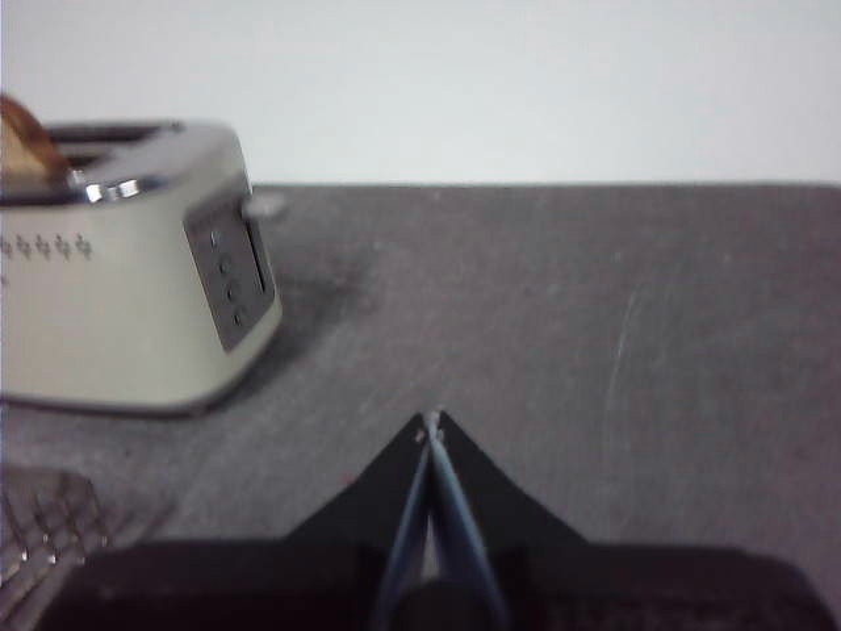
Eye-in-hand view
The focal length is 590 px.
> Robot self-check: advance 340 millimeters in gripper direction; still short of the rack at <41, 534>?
No.
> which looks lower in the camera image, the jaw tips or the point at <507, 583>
The point at <507, 583>.
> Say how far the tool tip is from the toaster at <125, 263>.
29.5 centimeters.
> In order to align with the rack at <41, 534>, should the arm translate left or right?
Left.
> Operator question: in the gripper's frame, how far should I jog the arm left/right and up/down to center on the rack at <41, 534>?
22.9 centimeters to the left, then 17.5 centimeters down.
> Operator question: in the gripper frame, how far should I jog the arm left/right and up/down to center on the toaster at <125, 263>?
18.0 centimeters to the left, then 2.7 centimeters down.
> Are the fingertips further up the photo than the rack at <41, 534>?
Yes.
